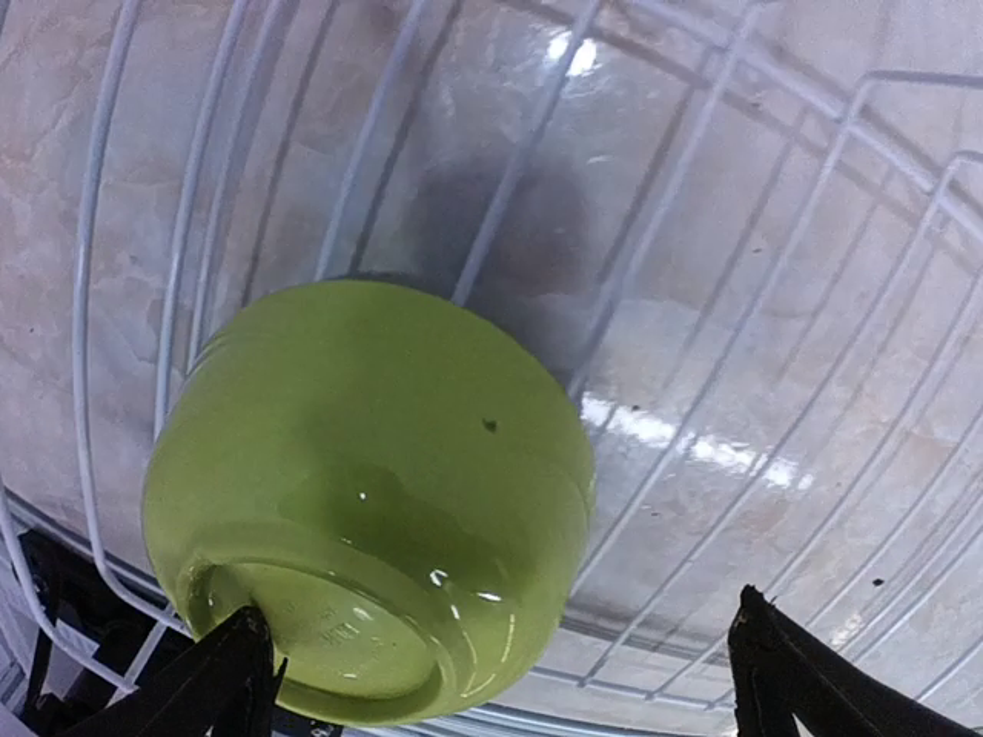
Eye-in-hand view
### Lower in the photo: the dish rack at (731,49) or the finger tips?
the finger tips

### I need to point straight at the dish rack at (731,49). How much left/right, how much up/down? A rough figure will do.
58 mm right, then 110 mm up

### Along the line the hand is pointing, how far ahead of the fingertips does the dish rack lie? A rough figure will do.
approx. 70 mm

